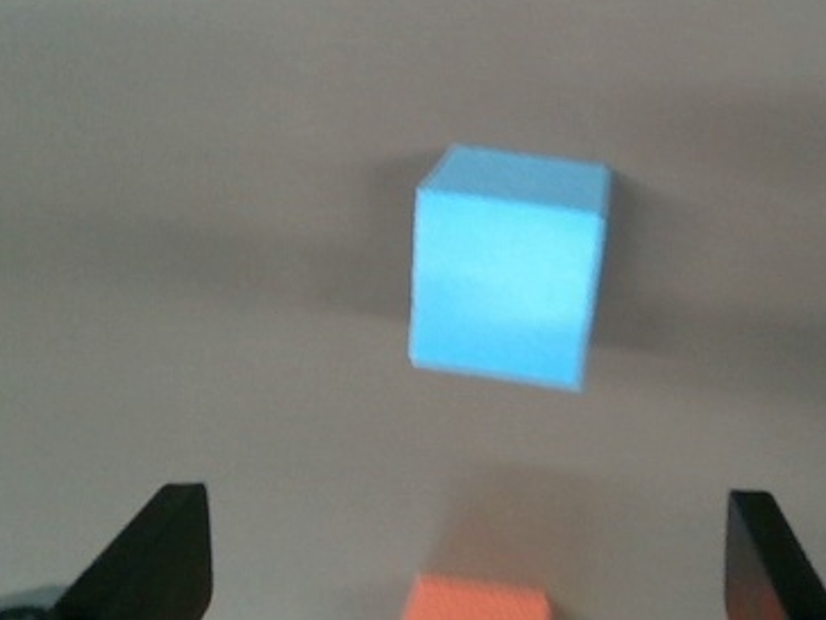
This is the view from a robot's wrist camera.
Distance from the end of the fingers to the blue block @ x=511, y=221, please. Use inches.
Roughly 5.0 in.

